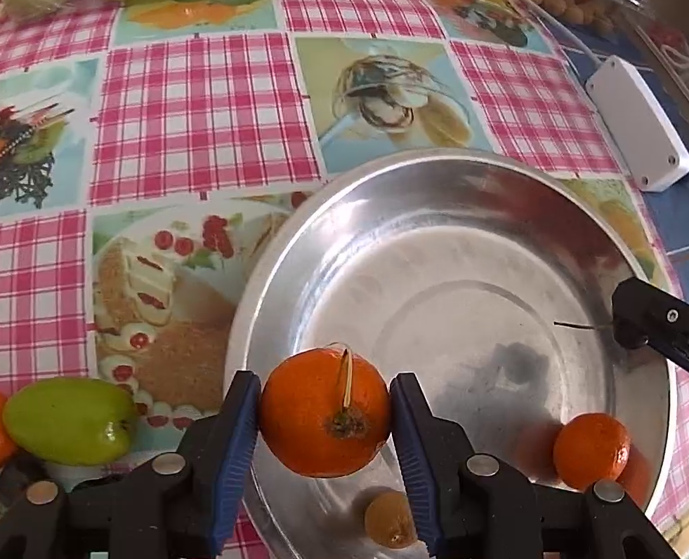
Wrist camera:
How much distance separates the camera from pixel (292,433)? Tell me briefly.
Around 0.099 m.
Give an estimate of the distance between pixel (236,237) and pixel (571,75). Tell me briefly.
0.321 m or so.
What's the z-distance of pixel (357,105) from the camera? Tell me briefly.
Maybe 0.242 m.
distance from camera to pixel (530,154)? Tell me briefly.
It's roughly 0.259 m from the lens.
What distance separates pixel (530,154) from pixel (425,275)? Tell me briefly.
Best guess: 0.127 m.
